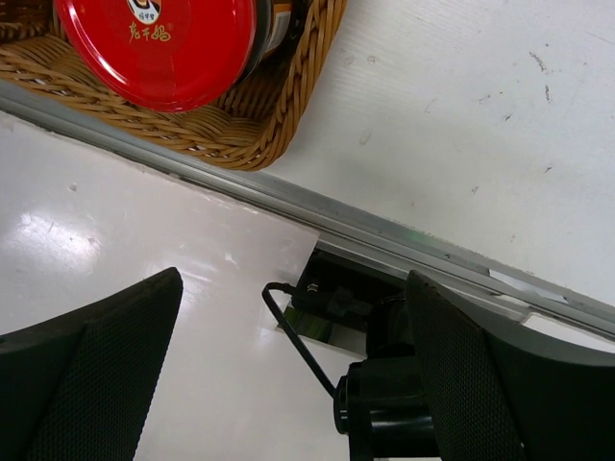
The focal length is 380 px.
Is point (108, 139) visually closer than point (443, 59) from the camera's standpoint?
No

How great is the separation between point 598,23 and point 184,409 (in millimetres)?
577

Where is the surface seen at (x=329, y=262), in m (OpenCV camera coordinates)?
(0.019, 0.023, 0.333)

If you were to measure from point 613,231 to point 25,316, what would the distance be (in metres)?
0.601

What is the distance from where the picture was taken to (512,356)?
2.74 inches

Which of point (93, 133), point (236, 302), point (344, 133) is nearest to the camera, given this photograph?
point (344, 133)

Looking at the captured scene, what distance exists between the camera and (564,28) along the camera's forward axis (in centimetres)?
22.0

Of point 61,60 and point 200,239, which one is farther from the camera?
point 200,239

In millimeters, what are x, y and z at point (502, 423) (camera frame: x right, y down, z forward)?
(38, 37, 74)

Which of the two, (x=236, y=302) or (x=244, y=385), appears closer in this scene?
(x=236, y=302)

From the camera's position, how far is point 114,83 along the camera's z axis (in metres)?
0.129

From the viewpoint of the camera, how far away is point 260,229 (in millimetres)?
326

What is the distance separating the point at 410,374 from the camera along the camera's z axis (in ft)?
0.786

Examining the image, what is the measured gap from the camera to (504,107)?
9.78 inches

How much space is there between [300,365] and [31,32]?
373mm

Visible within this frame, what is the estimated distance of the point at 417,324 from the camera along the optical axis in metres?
0.131

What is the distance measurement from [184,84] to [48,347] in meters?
0.089

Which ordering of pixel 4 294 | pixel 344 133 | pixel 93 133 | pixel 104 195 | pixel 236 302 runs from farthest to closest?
pixel 4 294 > pixel 236 302 > pixel 104 195 > pixel 93 133 > pixel 344 133

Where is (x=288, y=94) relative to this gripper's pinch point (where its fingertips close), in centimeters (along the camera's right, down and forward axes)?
(-0.4, -9.4, 5.5)

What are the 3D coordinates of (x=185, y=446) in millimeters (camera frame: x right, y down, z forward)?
(-187, 322, 572)

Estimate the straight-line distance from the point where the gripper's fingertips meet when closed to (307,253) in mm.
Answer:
183

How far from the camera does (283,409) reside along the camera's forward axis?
476mm

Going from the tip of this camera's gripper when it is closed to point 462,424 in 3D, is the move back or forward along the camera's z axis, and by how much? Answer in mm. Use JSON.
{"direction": "back", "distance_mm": 57}

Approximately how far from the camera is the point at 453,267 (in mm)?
342

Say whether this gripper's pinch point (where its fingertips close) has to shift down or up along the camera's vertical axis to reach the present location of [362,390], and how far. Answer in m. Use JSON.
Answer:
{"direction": "down", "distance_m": 0.083}

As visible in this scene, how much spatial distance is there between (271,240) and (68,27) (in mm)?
226
